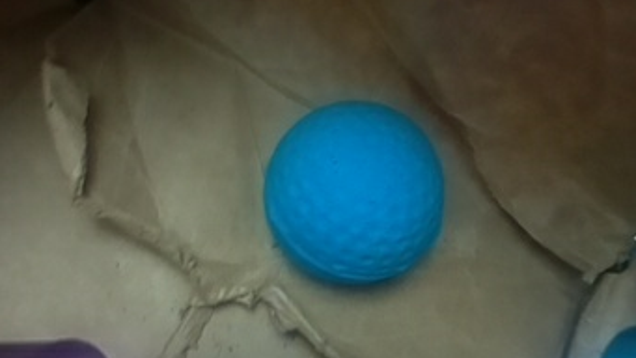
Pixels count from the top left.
Grasp planning: width of the blue ball located at (355,189)? Roughly is fine. Don't use digits.

Forty-one millimetres

What's the camera's distance to the blue ball located at (355,189)? Roughly is fine. Don't use digits.

One hundred thirty-four millimetres

